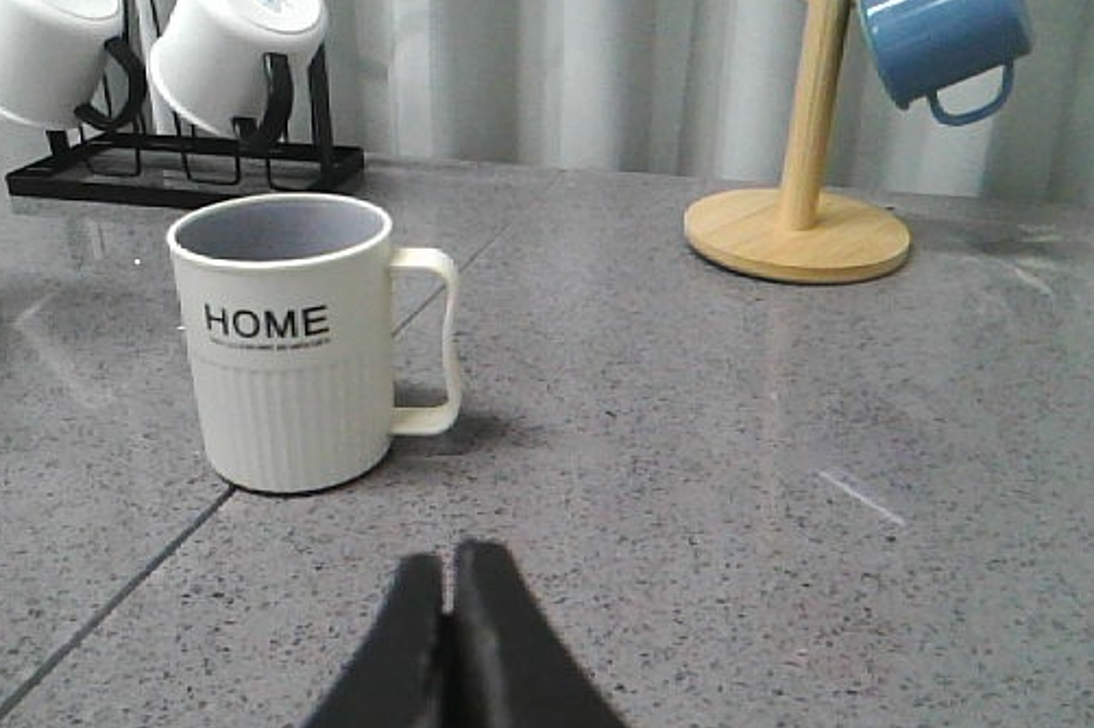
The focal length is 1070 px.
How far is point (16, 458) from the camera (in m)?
0.44
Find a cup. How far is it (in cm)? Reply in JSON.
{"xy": [282, 275], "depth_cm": 36.5}
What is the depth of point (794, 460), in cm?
42.3
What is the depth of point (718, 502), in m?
0.40
